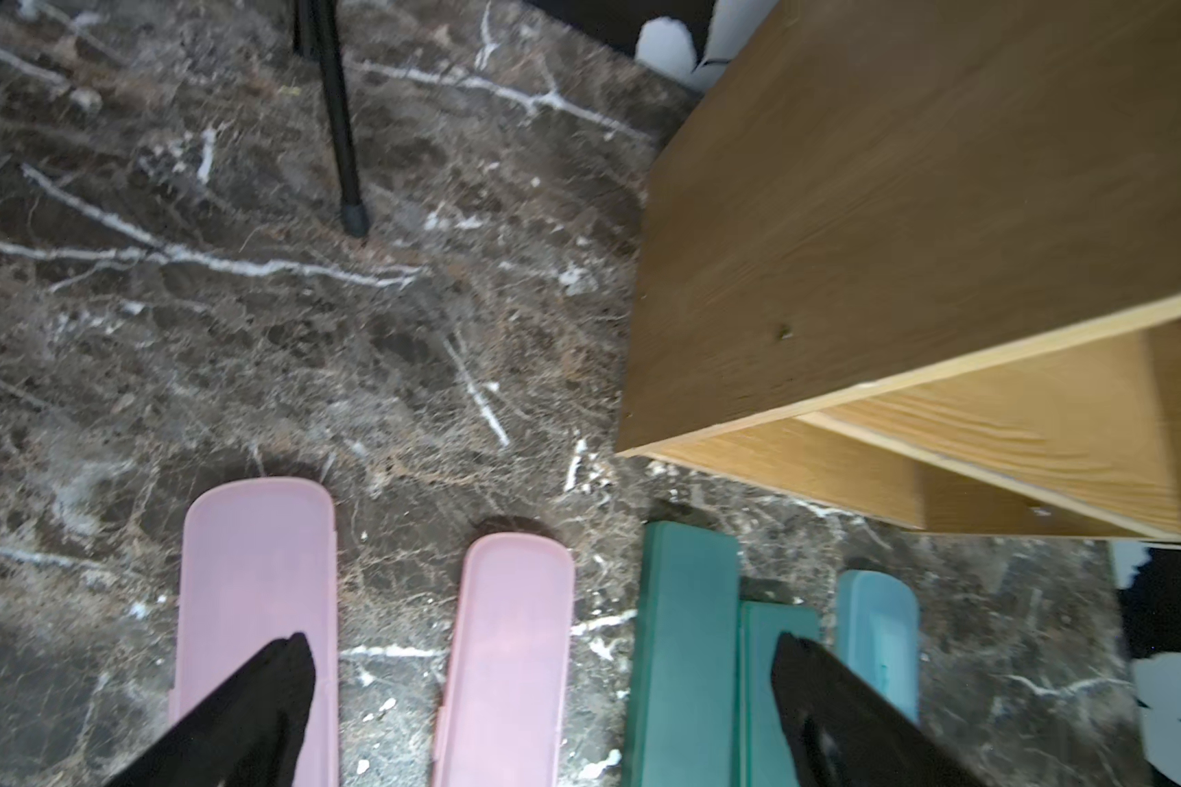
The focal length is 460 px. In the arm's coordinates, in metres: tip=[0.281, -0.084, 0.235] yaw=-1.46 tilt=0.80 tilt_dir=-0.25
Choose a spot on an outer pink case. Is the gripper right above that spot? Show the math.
Outer pink case: pixel (500, 715)
Where the gripper would land: (432, 576)
Error right in the picture: about 0.042 m
Error up in the picture: about -0.074 m
Picture right, in the arm's axes = (cos(yaw), sin(yaw)) = (cos(-1.46), sin(-1.46)) = (0.111, -0.994)
Picture up, in the arm's axes = (-sin(yaw), cos(yaw)) = (0.994, 0.111)
Move = error right * picture right + error up * picture up = 0.042 * (0.111, -0.994) + (-0.074) * (0.994, 0.111) = (-0.069, -0.050) m
New position = tip + move = (0.281, -0.084) + (-0.069, -0.050) = (0.212, -0.134) m
Distance to move = sqrt((-0.069)^2 + (-0.050)^2) = 0.085 m
Lined up (within 0.02 m)? 0.085 >= 0.02, so no
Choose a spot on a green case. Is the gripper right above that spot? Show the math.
Green case: pixel (683, 666)
Where the gripper would land: (432, 576)
Error right in the picture: about 0.166 m
Error up in the picture: about -0.058 m
Picture right, in the arm's axes = (cos(yaw), sin(yaw)) = (cos(-1.46), sin(-1.46)) = (0.111, -0.994)
Picture up, in the arm's axes = (-sin(yaw), cos(yaw)) = (0.994, 0.111)
Move = error right * picture right + error up * picture up = 0.166 * (0.111, -0.994) + (-0.058) * (0.994, 0.111) = (-0.039, -0.171) m
New position = tip + move = (0.281, -0.084) + (-0.039, -0.171) = (0.242, -0.255) m
Distance to move = sqrt((-0.039)^2 + (-0.171)^2) = 0.175 m
Lined up (within 0.02 m)? 0.175 >= 0.02, so no
